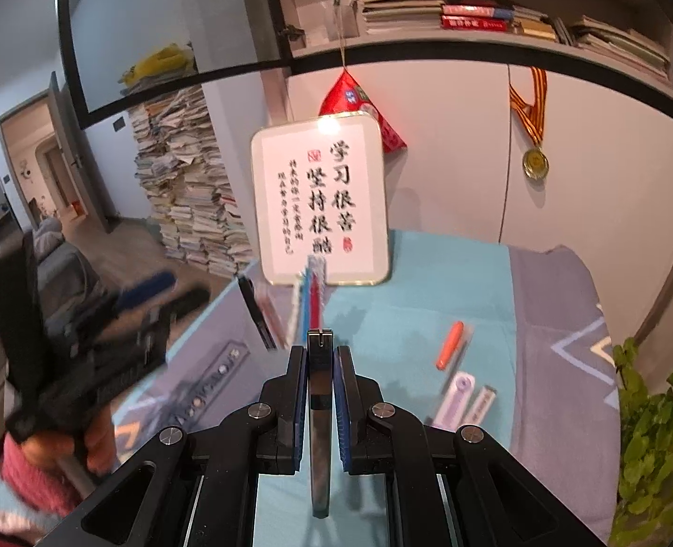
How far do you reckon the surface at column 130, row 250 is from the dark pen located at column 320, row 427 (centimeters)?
244.3cm

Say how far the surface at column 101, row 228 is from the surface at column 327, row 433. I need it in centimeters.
371.5cm

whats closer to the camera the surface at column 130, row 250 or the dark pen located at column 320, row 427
the dark pen located at column 320, row 427

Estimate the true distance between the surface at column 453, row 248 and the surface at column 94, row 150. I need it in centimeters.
338.1cm

